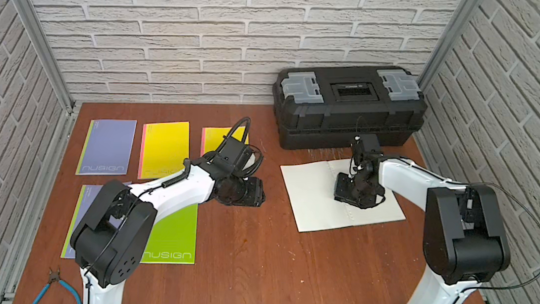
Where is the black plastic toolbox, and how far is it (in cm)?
(325, 106), 99.0 cm
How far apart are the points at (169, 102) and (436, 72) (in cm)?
86.7
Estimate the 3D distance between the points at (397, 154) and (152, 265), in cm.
62.4
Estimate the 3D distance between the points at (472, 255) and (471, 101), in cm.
63.2
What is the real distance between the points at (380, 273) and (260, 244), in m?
0.298
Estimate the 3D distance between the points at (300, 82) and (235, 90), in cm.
25.7
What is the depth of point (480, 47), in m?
0.940
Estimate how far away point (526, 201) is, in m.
0.792
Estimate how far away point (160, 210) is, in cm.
54.8
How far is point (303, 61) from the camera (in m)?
1.145
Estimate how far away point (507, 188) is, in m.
0.846
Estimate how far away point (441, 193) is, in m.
0.525
